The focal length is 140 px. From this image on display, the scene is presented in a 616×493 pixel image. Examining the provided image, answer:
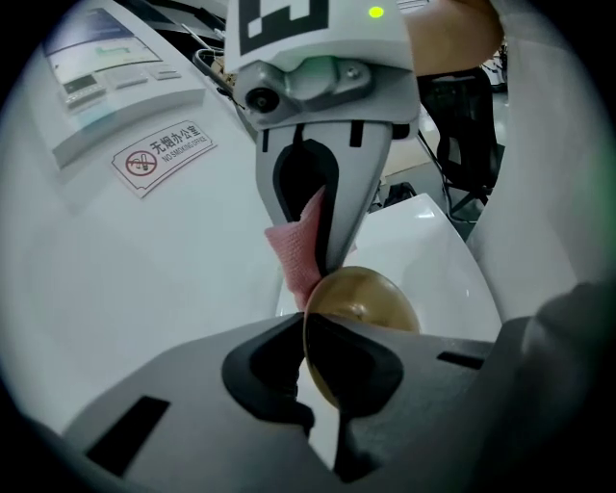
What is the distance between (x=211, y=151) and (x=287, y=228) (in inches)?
16.08

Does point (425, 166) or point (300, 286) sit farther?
point (425, 166)

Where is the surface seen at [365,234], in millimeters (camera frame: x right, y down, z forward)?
(146, -23, 342)

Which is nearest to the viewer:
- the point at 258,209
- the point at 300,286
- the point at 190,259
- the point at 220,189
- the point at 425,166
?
the point at 300,286

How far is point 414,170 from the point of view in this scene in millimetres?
1807

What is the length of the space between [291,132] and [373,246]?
0.296 meters

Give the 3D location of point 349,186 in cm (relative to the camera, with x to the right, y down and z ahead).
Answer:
(2.3, -3.0, 7.1)

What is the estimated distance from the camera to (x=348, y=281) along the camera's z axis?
13.2 centimetres

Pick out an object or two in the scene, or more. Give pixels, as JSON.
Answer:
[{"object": "small glossy brown bowl", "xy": [371, 298]}]

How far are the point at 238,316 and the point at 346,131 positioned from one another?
0.340 meters

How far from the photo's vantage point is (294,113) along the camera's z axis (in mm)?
65

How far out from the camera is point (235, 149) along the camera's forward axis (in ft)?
1.233

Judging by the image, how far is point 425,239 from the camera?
24.7 cm

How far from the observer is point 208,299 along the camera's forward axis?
236 millimetres

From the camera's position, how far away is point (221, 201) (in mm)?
313

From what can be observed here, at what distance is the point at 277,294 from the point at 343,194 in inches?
13.96

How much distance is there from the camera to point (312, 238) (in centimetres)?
8.9

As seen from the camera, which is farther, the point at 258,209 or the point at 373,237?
the point at 258,209
